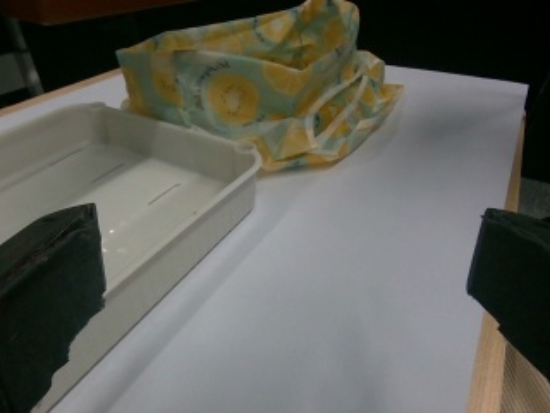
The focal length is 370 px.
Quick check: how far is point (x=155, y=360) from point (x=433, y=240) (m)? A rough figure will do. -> 0.19 m
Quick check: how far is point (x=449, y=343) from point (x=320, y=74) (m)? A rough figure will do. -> 0.25 m
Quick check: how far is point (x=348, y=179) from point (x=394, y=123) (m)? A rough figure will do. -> 0.13 m
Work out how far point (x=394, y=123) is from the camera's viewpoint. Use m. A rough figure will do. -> 0.41 m
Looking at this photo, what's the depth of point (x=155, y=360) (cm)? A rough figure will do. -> 18 cm
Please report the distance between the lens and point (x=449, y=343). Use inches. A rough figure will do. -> 8 in
